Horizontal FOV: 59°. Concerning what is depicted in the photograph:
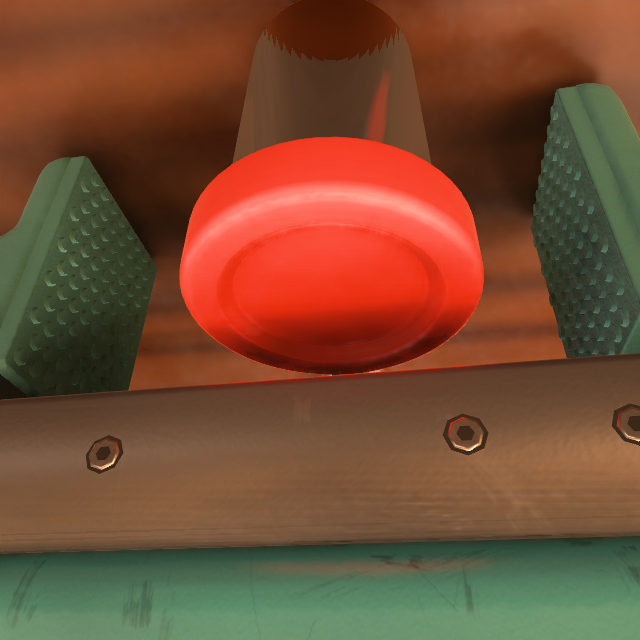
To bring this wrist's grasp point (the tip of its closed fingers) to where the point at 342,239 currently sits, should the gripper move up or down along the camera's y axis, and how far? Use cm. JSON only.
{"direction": "down", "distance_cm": 1.9}

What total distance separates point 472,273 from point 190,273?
3.5 centimetres

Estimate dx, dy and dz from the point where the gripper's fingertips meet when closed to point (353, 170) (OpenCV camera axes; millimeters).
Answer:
(3, 13, -67)

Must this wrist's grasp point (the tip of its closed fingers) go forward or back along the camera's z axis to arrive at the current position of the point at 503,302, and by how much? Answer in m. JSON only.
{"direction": "forward", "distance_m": 0.038}

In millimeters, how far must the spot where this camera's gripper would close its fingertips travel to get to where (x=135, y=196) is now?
45

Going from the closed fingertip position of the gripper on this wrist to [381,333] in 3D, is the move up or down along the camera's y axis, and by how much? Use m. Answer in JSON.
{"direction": "down", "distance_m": 0.031}

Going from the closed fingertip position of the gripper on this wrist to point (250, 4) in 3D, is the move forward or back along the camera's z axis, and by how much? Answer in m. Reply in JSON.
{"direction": "back", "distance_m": 0.030}

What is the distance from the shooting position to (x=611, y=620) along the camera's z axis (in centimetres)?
5.0

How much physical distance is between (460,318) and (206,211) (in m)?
0.037

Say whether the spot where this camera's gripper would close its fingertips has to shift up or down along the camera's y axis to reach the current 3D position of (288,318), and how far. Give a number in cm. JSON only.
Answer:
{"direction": "down", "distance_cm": 2.9}

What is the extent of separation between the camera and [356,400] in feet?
0.221

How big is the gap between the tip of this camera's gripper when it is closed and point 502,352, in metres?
0.095

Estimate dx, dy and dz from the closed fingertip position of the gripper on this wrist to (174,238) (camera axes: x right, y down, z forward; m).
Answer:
(-0.038, 0.008, 0.018)

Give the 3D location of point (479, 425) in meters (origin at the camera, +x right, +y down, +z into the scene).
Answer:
(0.018, 0.012, 0.063)

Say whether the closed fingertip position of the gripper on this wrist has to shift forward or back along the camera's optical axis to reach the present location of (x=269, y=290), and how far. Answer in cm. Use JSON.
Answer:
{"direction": "back", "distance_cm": 5.2}

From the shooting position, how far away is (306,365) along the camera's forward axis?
89 mm

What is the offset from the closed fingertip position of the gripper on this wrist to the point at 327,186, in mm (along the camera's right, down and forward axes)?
(0, 15, -68)

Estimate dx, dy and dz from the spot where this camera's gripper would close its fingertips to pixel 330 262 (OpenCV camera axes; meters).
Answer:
(0.001, 0.022, -0.057)

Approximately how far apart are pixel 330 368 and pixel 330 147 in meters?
0.038

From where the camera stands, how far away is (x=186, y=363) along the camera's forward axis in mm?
198
